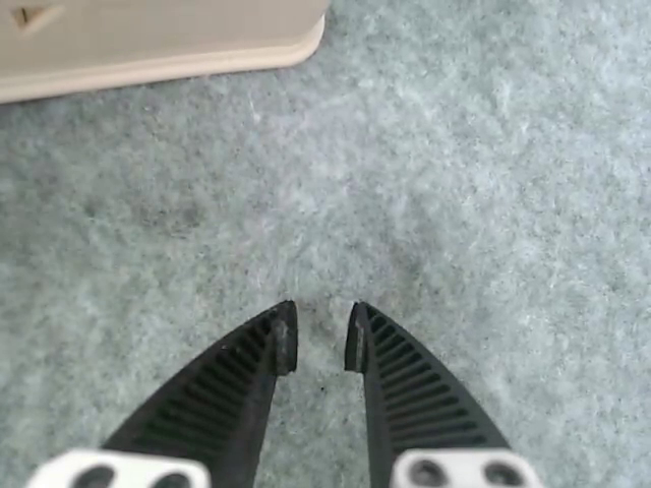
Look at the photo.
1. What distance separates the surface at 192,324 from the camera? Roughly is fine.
14 cm
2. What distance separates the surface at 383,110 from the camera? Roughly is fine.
16 cm
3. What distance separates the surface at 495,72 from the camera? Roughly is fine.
18 cm
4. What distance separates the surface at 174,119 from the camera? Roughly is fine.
14 cm
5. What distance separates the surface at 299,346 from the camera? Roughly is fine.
15 cm
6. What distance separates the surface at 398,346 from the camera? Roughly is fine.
12 cm
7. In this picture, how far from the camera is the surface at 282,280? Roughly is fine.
15 cm
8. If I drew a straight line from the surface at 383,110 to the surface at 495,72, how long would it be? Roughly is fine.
6 cm
